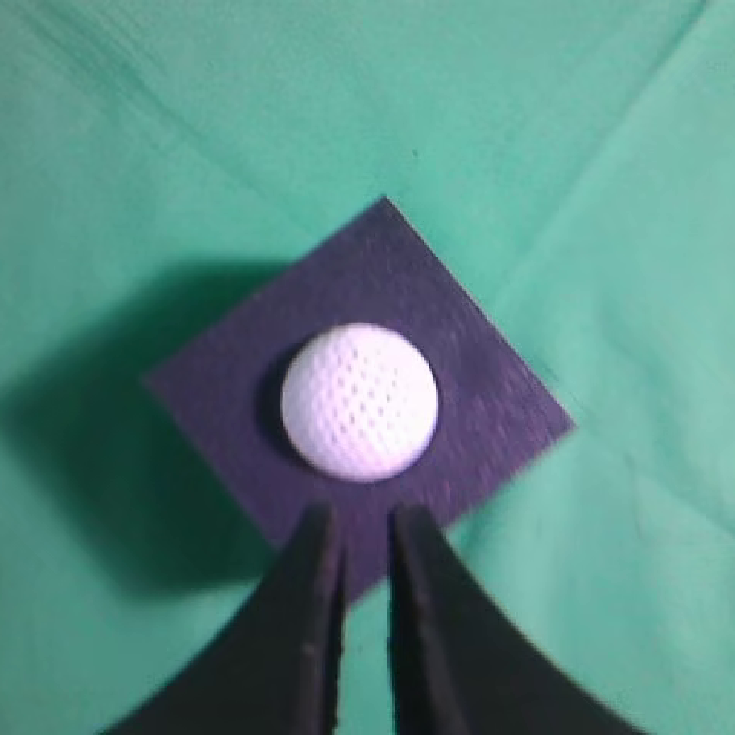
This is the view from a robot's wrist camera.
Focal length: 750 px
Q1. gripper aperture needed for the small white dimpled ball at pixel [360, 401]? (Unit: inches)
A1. It measures about 1.6 inches.

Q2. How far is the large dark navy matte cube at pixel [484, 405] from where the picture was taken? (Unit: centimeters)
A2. Its depth is about 19.7 centimeters.

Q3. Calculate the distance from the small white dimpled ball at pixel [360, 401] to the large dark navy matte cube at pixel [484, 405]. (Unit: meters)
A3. Approximately 0.036 meters.

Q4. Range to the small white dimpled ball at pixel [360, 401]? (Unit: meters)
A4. 0.182 meters, roughly.

